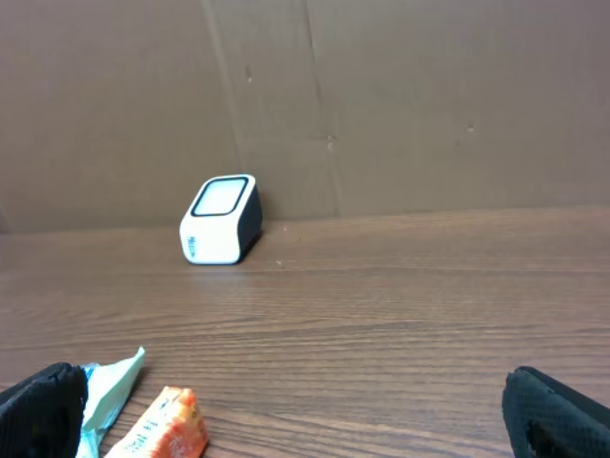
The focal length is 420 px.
> Question for the scene: gripper goes 200 millimetres ahead in its facing direction — is the small orange packet still beyond it? True or false?
False
> If you want to line up with the small orange packet, is it a left or a right move?
Left
> Looking at the wrist camera feed, what's the up/down separation between the small orange packet and the gripper's pointing line?
Down: 161 millimetres
